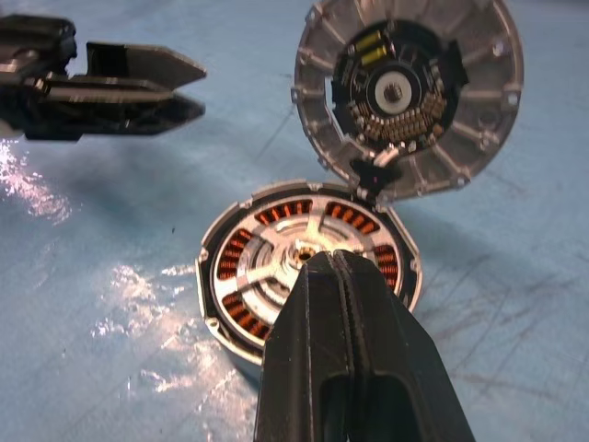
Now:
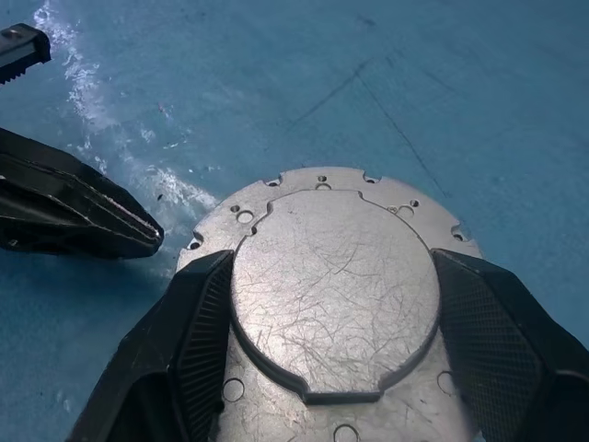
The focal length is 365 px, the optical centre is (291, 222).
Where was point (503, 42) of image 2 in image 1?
hidden
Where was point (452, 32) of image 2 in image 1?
hidden
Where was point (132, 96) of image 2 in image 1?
[132, 174]
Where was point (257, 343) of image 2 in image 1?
[280, 281]
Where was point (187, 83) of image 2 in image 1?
[169, 153]
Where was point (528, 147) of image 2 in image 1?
hidden
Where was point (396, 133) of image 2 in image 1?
hidden
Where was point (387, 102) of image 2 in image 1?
hidden
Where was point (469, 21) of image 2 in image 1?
hidden
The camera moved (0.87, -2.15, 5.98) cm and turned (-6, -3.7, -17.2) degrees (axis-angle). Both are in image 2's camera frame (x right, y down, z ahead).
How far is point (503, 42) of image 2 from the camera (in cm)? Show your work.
Match in image 1: hidden, so can't triangulate
Depth ≈ 24.4 cm
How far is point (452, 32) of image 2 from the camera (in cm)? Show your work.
Match in image 1: hidden, so can't triangulate
Depth ≈ 24.7 cm
